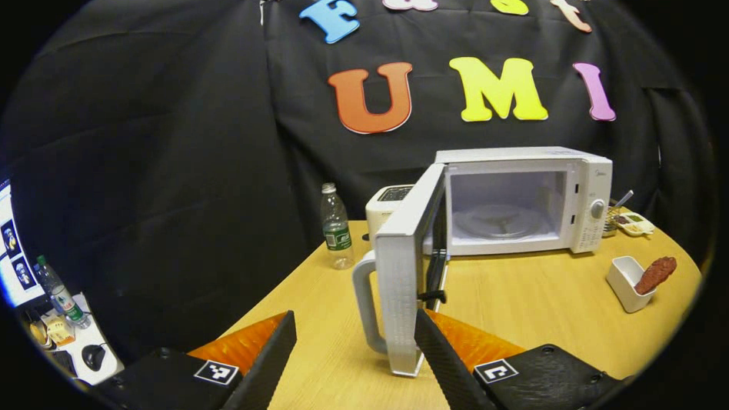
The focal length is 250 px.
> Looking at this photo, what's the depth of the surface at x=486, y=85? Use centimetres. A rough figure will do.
The camera is 70 cm from the surface at x=486, y=85.
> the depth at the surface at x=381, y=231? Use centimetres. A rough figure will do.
Roughly 18 cm from the viewpoint.
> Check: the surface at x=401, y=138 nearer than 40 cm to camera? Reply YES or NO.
NO
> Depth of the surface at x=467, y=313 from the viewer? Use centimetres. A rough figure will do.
Depth: 34 cm.
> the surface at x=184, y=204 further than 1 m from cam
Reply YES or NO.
NO
